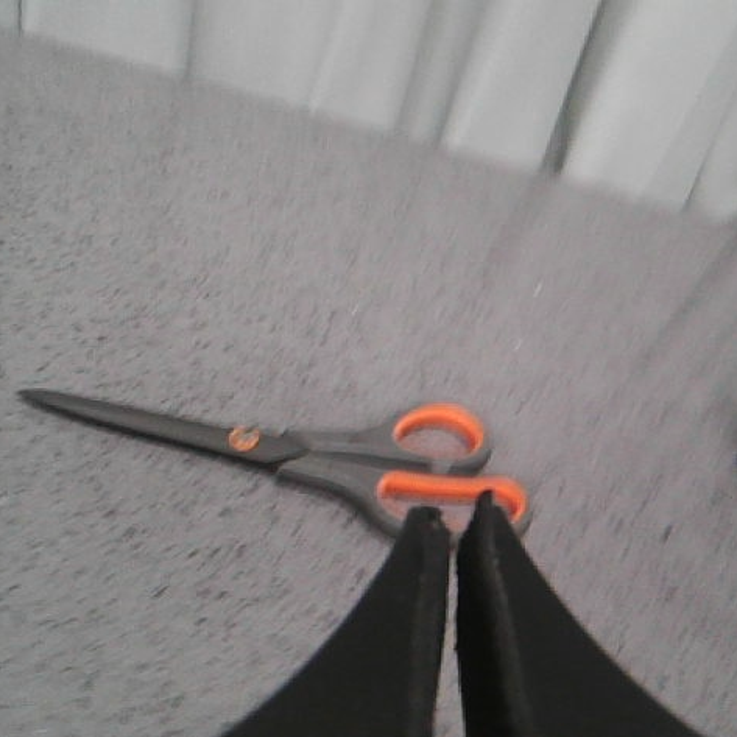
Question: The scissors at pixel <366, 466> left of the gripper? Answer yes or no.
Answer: yes

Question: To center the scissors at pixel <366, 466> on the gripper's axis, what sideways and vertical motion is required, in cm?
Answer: Move 3.4 cm to the left and 8.1 cm down.

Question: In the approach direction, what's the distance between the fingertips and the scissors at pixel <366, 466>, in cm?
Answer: Something like 17.1 cm.

